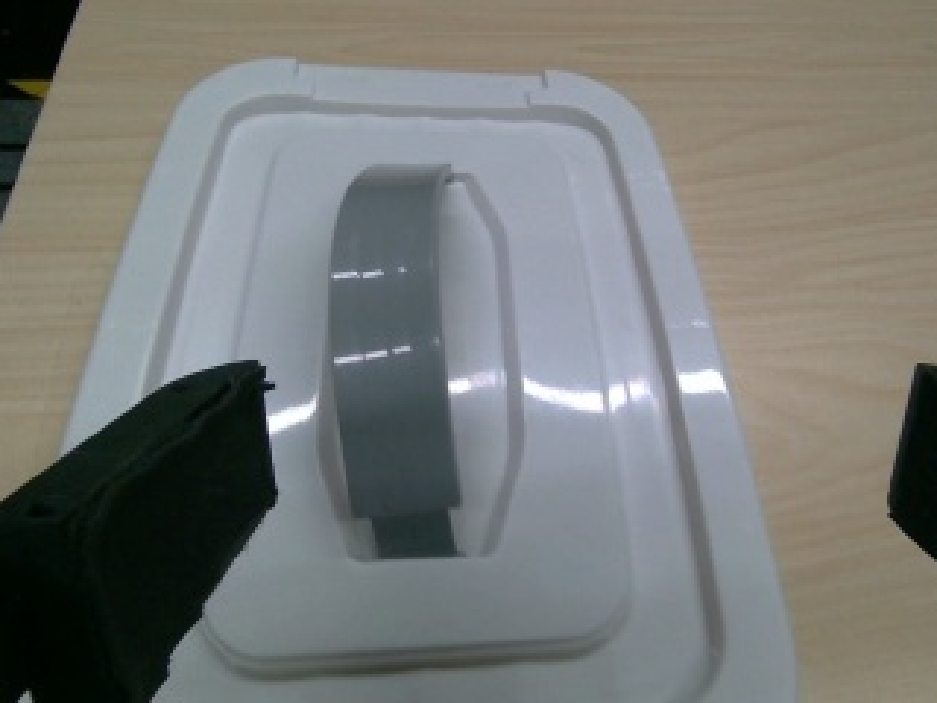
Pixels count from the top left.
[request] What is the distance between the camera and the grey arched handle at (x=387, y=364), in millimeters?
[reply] About 136 mm.
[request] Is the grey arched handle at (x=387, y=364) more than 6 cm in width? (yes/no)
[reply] no
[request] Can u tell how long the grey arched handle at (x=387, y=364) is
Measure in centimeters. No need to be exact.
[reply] It comes to about 10 cm.
